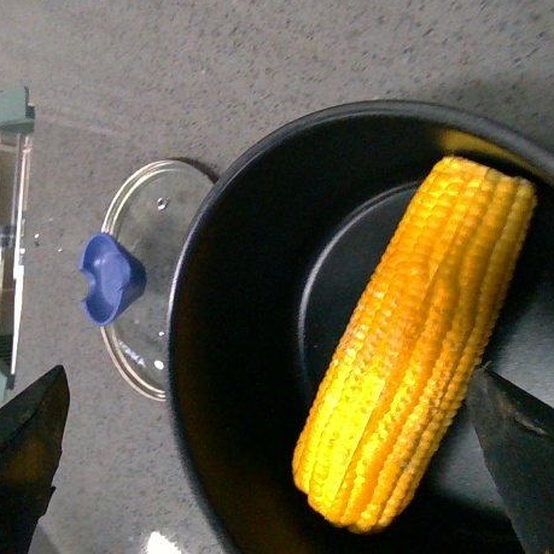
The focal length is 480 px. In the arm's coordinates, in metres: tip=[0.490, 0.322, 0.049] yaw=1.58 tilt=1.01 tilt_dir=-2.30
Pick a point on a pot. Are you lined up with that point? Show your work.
Pot: at (217, 338)
Going straight down, the gripper lands at: (462, 353)
Offset right in the image ≈ -0.104 m
Offset up in the image ≈ 0.000 m
Image right, in the arm's axes = (cos(yaw), sin(yaw)) = (cos(1.58), sin(1.58)) = (-0.009, 1.000)
Image up, in the arm's axes = (-sin(yaw), cos(yaw)) = (-1.000, -0.009)
Move = offset right · image right + offset up · image up = -0.104 · (-0.009, 1.000) + 0.000 · (-1.000, -0.009) = (0.001, -0.104) m
Target = tip + move = (0.490, 0.322) + (0.001, -0.104) = (0.491, 0.218) m
Distance to move = √(0.001² + (-0.104)²) = 0.104 m
Lined up (within 0.02 m)? 0.104 ≥ 0.02, so no
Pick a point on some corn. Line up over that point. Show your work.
Corn: at (410, 338)
Going straight down, the gripper lands at: (462, 353)
Offset right in the image ≈ -0.014 m
Offset up in the image ≈ 0.005 m
Image right, in the arm's axes = (cos(yaw), sin(yaw)) = (cos(1.58), sin(1.58)) = (-0.009, 1.000)
Image up, in the arm's axes = (-sin(yaw), cos(yaw)) = (-1.000, -0.009)
Move = offset right · image right + offset up · image up = -0.014 · (-0.009, 1.000) + 0.005 · (-1.000, -0.009) = (-0.005, -0.014) m
Target = tip + move = (0.490, 0.322) + (-0.005, -0.014) = (0.485, 0.308) m
Distance to move = √((-0.005)² + (-0.014)²) = 0.015 m
Lined up to begin with (within 0.02 m)? 0.015 < 0.02, so yes
